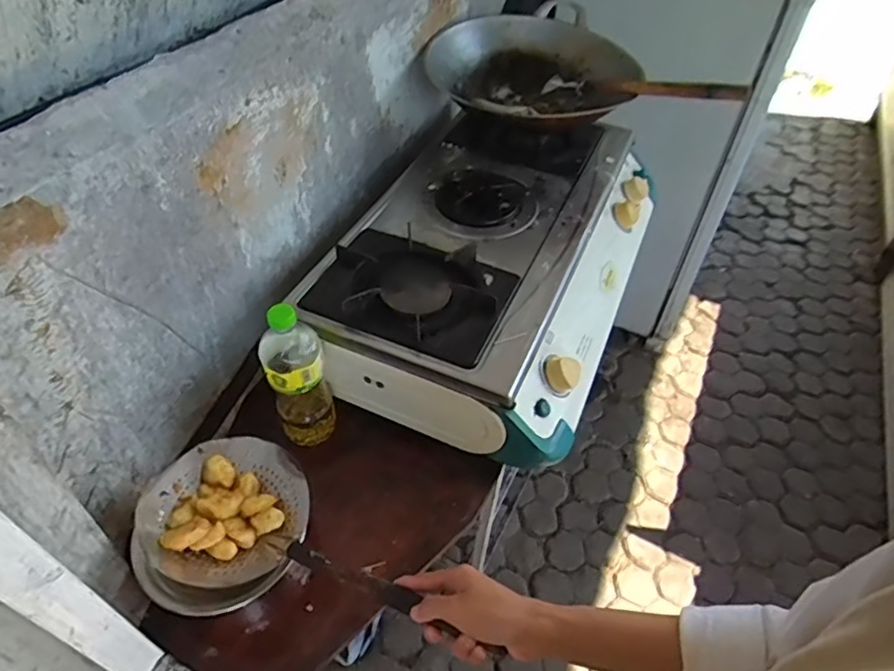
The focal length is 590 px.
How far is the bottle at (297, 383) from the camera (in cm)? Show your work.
Endpoints: (280, 302), (310, 447)
Actual size ≈ 19.0 cm
Size in the image = sqrt((310 - 280)^2 + (447 - 302)^2) = 148 px
Distance = focal length * actual size / size in the image = 590 * 19.0 / 148 = 75.7 cm
